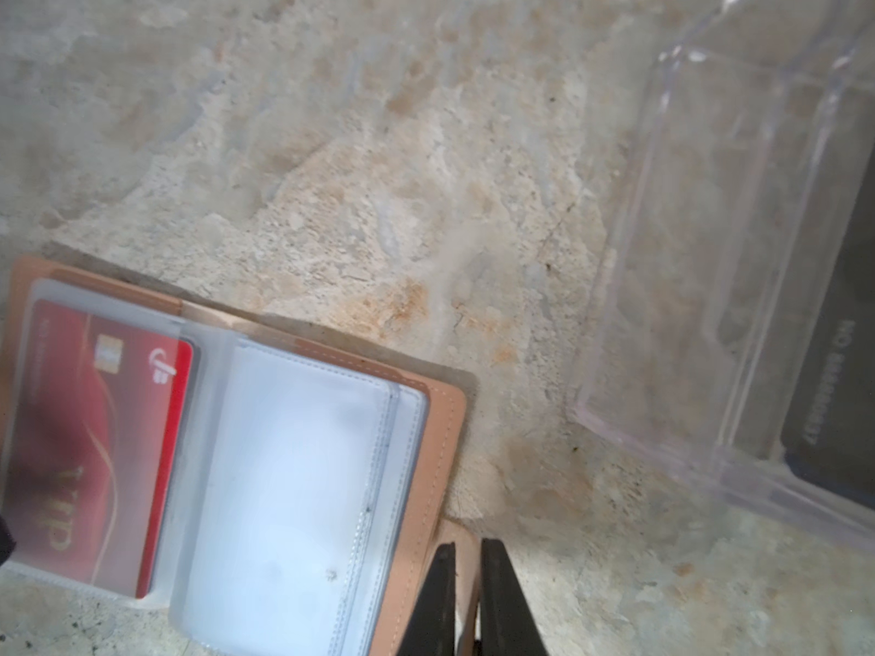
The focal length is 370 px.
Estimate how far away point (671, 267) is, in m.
0.111
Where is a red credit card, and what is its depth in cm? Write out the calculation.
Pixel: (101, 384)
Opposite edges: (65, 577), (114, 321)
Span in the image = sqrt((114 - 65)^2 + (577 - 321)^2) = 261 px
Real span: about 8.7 cm
Depth = focal length * real span / span in the image = 370 * 8.7 / 261 = 12.3 cm
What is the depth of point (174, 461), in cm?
12.4
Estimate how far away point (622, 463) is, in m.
0.116
